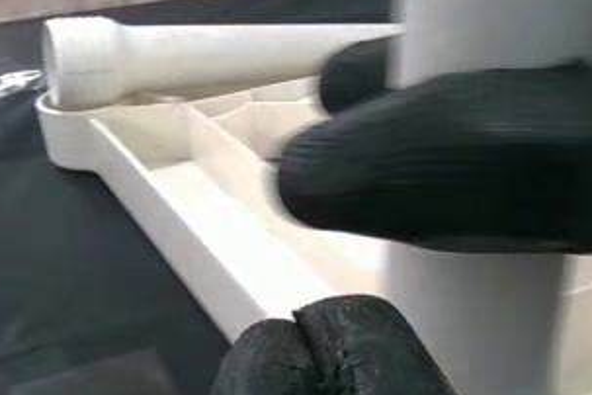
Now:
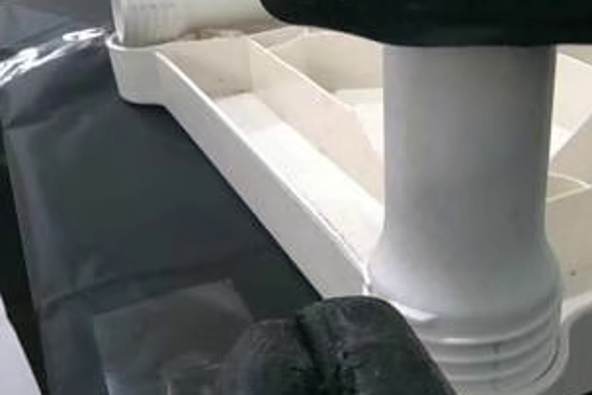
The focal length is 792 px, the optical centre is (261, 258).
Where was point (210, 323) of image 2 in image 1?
out of view
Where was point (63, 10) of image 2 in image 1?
[2, 49]
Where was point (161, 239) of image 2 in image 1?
[87, 303]
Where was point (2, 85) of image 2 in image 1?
out of view
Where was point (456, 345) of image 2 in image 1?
out of view
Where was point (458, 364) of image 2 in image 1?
out of view
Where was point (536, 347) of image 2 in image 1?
out of view
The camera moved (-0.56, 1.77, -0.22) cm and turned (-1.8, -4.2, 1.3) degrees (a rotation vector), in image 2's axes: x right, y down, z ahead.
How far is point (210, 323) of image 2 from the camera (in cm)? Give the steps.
Match in image 1: out of view, so can't triangulate
Estimated depth ~ 28.8 cm
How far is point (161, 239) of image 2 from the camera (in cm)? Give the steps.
Match in image 1: (87, 303)
Lens distortion: small
Corrected for the turn = (87, 303) rotated by (1.8, 4.2, -1.3) degrees = (148, 281)
Disparity in y = 281 - 239 = 42 px
Pixels from centre = 281 - 258 = 23 px
Depth = (focal length * move down - pixels from centre * move ahead) / disparity = (792 * 1.77 - 23 * (-0.22)) / 42 = (1401.84 - (-5.06)) / 42 = 1406.9 / 42 = 33.5 cm
